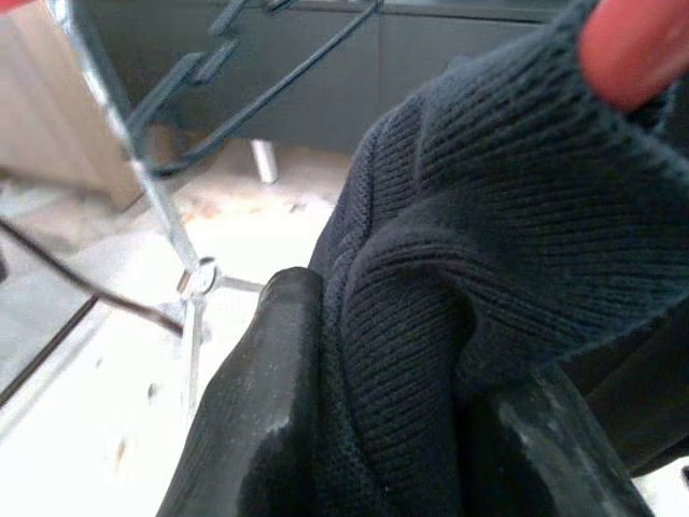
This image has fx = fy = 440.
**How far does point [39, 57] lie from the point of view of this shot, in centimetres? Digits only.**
89.9

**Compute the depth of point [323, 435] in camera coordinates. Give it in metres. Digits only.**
0.061

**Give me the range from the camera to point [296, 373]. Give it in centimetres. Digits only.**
5.7

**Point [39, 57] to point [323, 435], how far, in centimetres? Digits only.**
114.8

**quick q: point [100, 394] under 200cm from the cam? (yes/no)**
yes

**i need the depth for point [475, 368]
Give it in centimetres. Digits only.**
5.9

